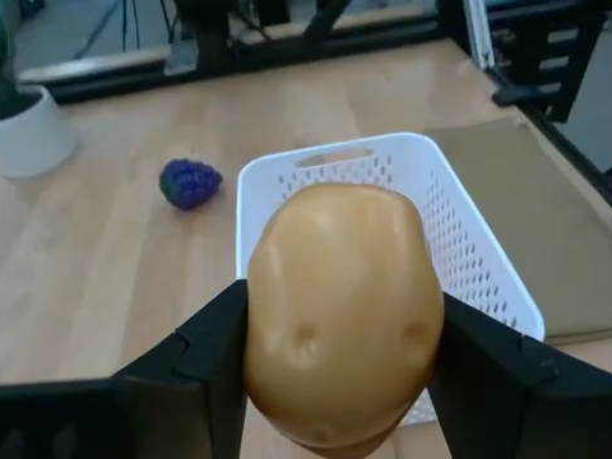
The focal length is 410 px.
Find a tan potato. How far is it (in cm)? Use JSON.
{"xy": [346, 300], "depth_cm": 7.5}
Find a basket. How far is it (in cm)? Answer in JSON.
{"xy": [397, 161], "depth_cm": 32.8}
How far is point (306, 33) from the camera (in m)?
0.623
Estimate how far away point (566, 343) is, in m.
0.275
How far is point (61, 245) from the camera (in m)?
0.410
